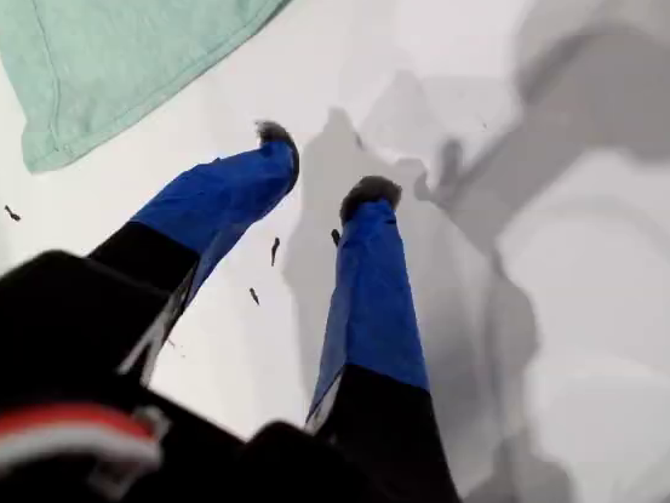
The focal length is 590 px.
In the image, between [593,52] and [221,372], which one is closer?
[593,52]

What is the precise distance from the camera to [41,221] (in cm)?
28.9

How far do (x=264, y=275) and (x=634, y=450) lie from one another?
14.3 cm

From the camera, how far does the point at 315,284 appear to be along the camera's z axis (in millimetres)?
226

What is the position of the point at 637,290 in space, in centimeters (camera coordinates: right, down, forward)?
(8.7, 1.1, 17.0)

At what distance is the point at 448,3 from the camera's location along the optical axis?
0.162 m

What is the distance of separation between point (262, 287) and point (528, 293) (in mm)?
105

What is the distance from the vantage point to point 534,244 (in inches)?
7.03

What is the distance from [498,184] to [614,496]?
0.374ft

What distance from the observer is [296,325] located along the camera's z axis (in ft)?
0.786

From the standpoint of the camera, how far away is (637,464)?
0.627ft

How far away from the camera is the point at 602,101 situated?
154 millimetres

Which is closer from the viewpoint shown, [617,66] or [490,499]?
[617,66]

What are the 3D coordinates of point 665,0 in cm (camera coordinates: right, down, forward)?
(7.8, -6.0, 14.0)

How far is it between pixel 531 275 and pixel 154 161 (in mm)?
150

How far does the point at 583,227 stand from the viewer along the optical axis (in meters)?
0.170

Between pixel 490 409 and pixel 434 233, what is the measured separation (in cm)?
6.8

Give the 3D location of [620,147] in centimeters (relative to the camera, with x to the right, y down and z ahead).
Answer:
(7.6, -2.8, 15.7)

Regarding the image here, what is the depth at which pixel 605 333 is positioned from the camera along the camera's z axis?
0.179m

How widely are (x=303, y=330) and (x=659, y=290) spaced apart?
0.420 feet

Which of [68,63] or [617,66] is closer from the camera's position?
[617,66]
